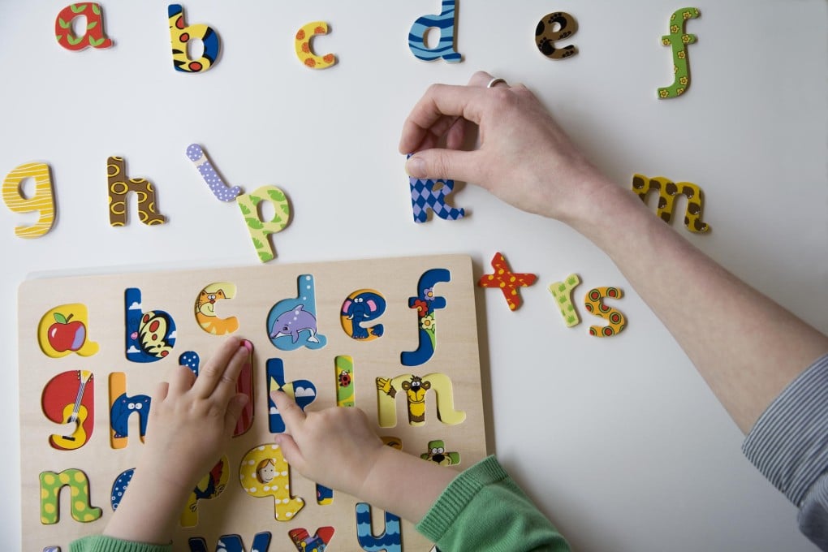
Distance of the green sweater cuff at (459, 497) from camera < 1.1m? Write 1 for yes and 0 for no.
Answer: 1
What's the straight distance from the green sweater cuff at (459, 497) over to the spot at pixel (472, 58)?
Answer: Approximately 0.344m.
does the spot at pixel (472, 58) sit further than 0.3m away from the lens
Write 1 for yes and 0 for no.
Answer: 1
From this vantage point, how far off is the spot at pixel (84, 439)?
Answer: Approximately 0.542m.
